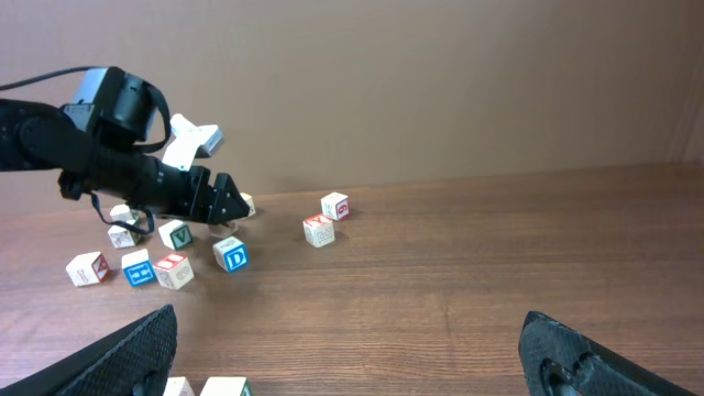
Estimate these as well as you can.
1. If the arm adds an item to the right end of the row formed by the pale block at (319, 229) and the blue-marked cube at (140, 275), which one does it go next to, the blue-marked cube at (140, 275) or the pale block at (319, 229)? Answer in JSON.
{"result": "the pale block"}
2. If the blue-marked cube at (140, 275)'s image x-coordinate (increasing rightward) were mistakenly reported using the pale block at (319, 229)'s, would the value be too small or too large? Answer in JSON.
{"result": "too large"}
